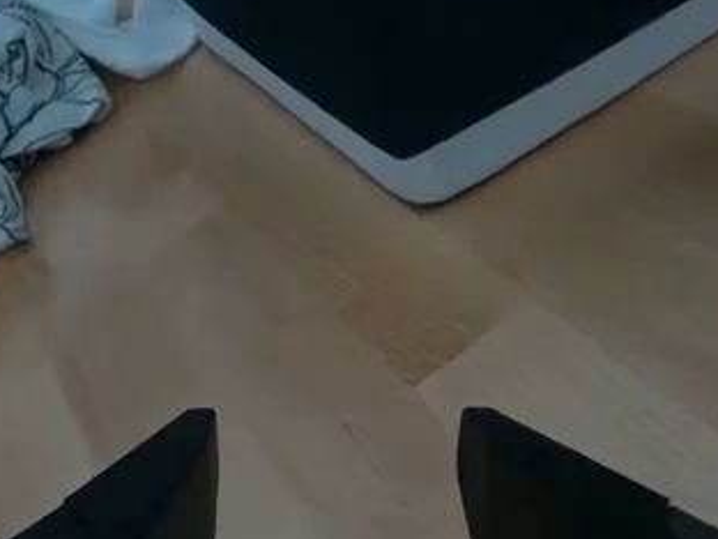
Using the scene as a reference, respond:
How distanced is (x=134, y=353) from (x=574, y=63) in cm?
17.3

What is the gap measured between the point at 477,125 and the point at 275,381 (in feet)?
0.333

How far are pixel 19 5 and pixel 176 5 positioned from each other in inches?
3.25

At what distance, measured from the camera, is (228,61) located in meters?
0.358

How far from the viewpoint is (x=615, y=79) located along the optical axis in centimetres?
26.5

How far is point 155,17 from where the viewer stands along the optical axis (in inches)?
15.70

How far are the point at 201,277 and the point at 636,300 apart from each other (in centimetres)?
14.5

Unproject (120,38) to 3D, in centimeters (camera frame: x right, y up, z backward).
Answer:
(-12.6, 12.2, -38.5)

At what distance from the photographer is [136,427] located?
0.748ft

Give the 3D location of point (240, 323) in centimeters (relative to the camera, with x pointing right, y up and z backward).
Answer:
(-4.1, -1.8, -24.8)

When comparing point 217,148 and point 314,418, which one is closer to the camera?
point 314,418

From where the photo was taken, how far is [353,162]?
279 mm

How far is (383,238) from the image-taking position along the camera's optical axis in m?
0.257

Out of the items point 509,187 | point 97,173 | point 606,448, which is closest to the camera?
point 606,448

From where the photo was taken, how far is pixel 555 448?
9.2cm

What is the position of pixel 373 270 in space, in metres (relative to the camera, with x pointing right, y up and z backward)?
(0.004, -0.001, -0.248)

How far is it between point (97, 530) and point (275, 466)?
14.5 cm

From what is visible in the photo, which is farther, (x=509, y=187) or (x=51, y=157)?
(x=51, y=157)

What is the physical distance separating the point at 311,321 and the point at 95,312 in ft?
0.298

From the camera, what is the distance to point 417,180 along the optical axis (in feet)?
0.807

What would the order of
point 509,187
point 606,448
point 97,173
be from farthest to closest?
point 97,173, point 509,187, point 606,448

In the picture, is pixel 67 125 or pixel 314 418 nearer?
pixel 314 418

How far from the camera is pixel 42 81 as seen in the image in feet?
1.186
